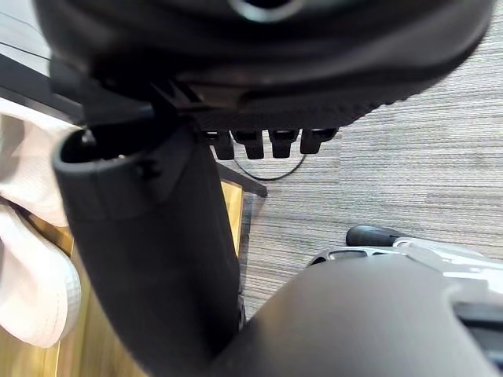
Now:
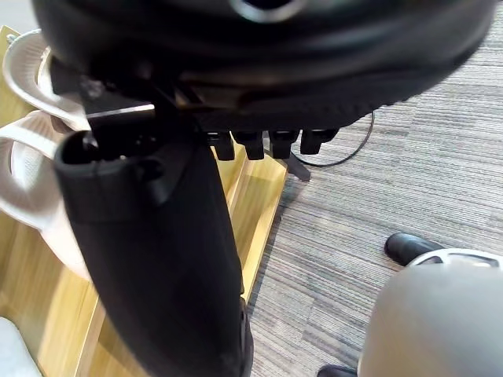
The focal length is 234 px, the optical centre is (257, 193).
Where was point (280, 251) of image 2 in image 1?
[255, 268]
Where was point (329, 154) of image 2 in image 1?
[279, 167]
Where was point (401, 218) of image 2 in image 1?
[353, 212]
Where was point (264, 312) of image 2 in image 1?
hidden
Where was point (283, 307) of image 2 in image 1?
hidden
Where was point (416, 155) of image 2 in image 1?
[353, 154]
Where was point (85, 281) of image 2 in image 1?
[41, 347]
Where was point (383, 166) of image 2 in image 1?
[327, 169]
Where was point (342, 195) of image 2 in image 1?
[299, 202]
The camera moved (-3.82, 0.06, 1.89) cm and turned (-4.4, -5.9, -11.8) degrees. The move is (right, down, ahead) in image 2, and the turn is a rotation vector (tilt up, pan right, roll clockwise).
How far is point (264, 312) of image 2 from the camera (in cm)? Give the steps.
Match in image 1: hidden, so can't triangulate
Depth ≈ 58.6 cm
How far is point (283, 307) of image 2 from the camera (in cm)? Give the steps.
Match in image 1: hidden, so can't triangulate
Depth ≈ 56.6 cm
